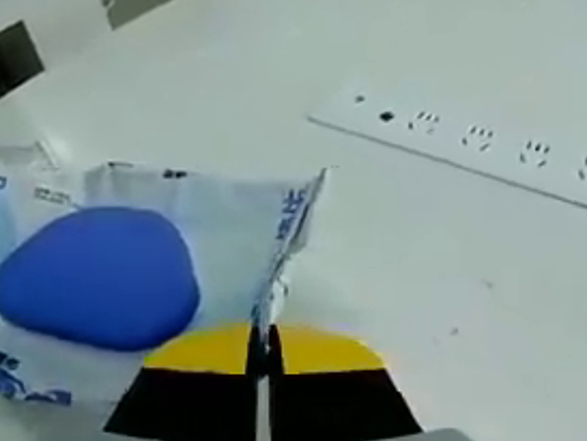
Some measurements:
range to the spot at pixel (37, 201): 8.6 inches
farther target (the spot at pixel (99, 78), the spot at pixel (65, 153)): the spot at pixel (99, 78)
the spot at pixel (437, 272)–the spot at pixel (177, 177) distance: 5.4 inches
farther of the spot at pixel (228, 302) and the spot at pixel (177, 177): the spot at pixel (177, 177)
